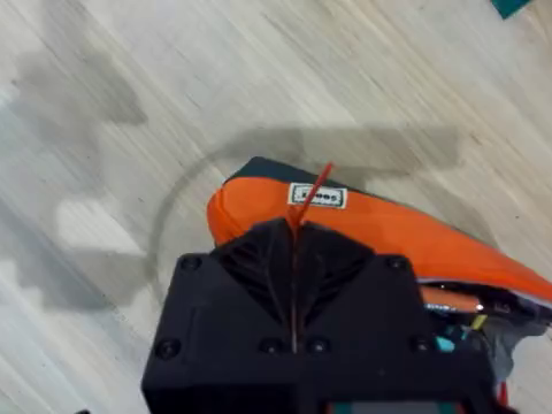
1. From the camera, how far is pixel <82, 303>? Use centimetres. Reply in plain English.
In this image, the depth of pixel <82, 303> is roughly 32.4 centimetres.
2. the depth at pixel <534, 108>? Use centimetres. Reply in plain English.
The depth of pixel <534, 108> is 29.8 centimetres.
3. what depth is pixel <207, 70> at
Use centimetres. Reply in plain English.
The range from the camera to pixel <207, 70> is 30.5 centimetres.
